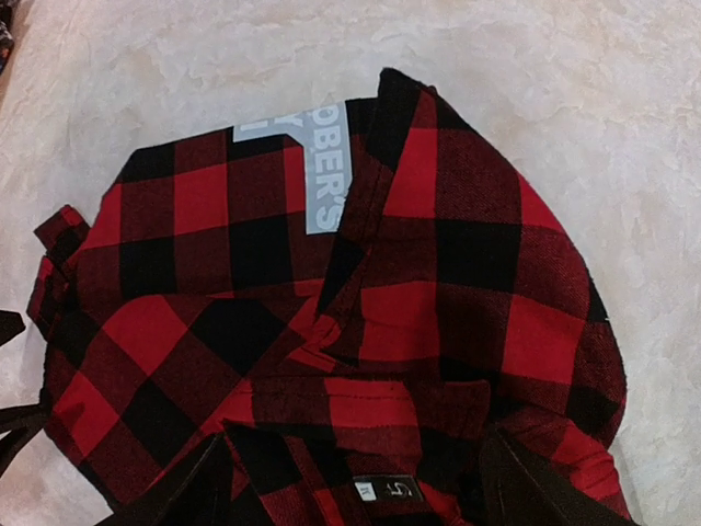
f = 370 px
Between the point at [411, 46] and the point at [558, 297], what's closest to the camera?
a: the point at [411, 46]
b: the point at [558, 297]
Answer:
b
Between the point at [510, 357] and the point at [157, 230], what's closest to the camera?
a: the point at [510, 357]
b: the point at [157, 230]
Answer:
a
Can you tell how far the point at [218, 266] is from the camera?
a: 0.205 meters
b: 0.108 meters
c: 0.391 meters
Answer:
a
